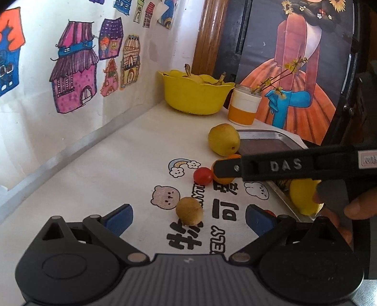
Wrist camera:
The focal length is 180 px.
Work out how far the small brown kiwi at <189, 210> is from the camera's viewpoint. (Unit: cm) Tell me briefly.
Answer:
About 15.7 centimeters.
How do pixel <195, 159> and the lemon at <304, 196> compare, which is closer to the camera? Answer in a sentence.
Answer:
I'd say the lemon at <304, 196>.
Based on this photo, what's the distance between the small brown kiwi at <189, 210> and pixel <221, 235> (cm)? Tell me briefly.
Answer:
Around 4.4 centimeters.
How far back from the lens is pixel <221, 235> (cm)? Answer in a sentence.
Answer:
The depth is 16.1 centimeters.
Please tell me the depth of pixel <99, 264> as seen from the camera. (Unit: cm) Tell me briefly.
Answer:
Approximately 4.8 centimeters.
